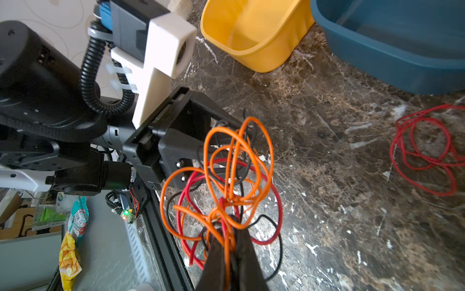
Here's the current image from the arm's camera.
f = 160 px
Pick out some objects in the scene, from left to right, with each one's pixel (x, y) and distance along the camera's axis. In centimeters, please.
- yellow snack bag: [69, 267], 47.0 cm
- teal snack bag: [79, 215], 51.8 cm
- yellow plastic bin: [261, 35], 26.7 cm

